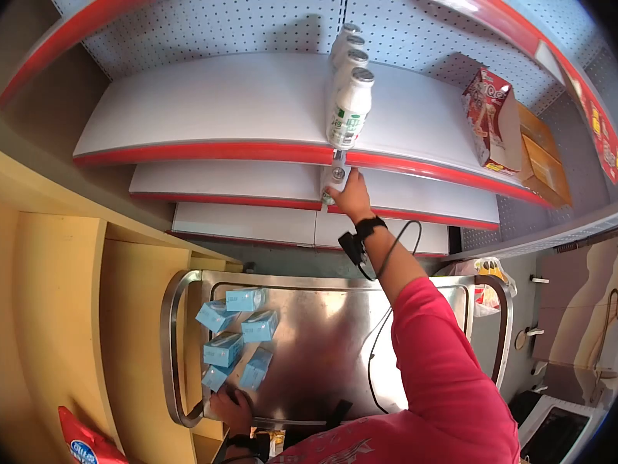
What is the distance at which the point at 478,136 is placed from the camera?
39.6 cm

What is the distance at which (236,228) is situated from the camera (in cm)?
105.5

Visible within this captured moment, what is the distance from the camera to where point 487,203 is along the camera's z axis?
707mm

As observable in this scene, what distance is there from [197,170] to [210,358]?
1.763 ft

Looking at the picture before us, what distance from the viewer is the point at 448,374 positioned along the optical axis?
0.566 ft

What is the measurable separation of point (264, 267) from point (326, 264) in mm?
320

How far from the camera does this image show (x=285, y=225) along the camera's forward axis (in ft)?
3.52

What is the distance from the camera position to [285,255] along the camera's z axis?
3.893 feet

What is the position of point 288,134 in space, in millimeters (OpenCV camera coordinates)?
(-34, -171, 391)

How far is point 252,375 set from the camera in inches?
13.97

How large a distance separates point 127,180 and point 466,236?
1.56 meters

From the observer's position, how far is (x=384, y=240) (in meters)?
0.39

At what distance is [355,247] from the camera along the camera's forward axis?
44.6 centimetres

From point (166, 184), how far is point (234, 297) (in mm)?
515

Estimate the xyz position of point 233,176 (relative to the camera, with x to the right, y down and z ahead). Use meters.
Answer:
(-0.221, -0.163, 0.665)

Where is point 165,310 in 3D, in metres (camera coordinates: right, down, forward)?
(-0.254, 0.143, 0.352)
